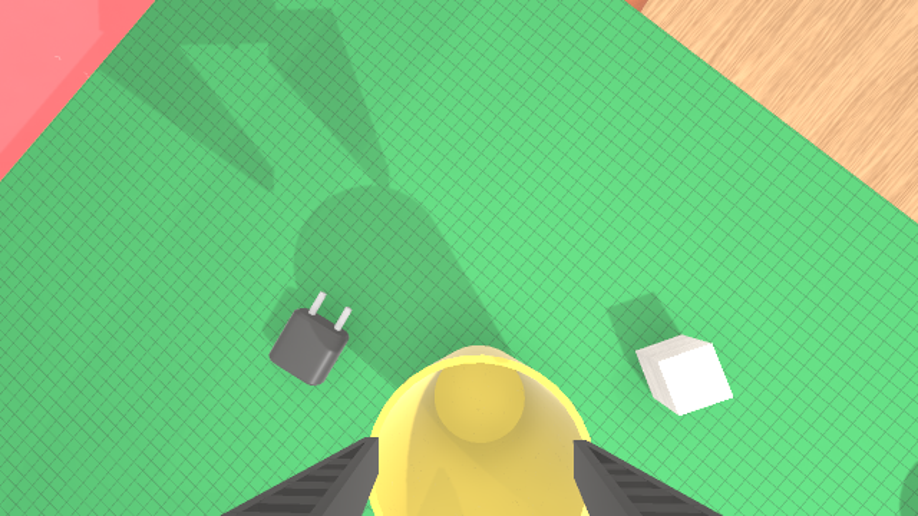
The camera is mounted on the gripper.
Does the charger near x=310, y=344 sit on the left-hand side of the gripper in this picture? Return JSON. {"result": true}
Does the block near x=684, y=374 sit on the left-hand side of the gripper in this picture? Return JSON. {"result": false}
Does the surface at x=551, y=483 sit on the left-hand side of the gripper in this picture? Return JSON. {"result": false}
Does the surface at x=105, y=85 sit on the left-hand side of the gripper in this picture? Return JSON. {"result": true}
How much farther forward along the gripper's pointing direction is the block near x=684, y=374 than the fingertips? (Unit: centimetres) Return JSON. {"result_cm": 9.1}
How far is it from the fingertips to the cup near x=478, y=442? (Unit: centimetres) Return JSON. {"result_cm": 12.8}
